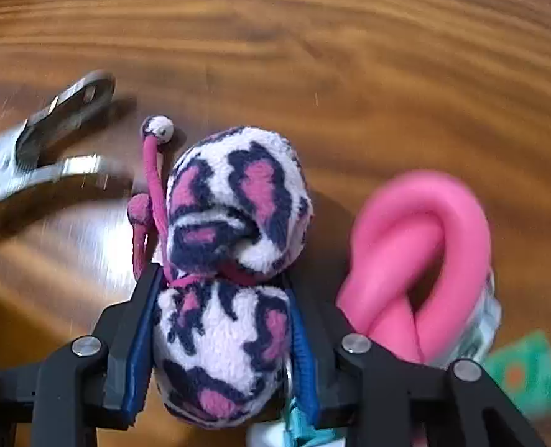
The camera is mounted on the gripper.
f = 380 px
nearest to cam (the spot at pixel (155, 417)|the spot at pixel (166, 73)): spot at pixel (155, 417)
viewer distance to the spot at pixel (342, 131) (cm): 15
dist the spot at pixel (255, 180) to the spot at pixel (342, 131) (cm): 7
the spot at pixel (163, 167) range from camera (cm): 15
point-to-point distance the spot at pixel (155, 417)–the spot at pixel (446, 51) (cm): 20
